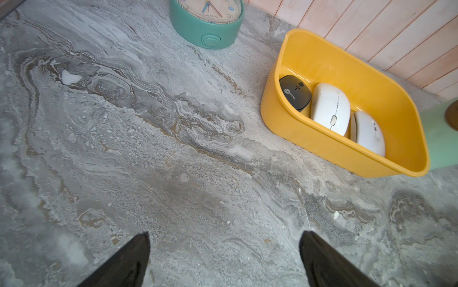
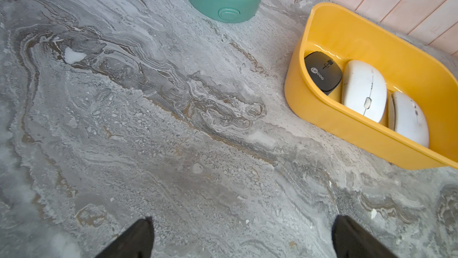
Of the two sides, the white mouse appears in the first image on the right.
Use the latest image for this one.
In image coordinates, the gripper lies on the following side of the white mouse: left.
